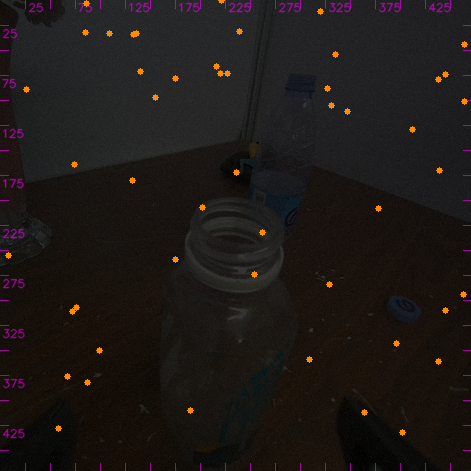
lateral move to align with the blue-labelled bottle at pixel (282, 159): 9.3 cm right
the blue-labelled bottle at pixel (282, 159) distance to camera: 30.3 cm
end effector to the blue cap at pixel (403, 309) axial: 17.7 cm
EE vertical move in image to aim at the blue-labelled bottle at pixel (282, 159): up
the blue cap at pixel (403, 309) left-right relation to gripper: right
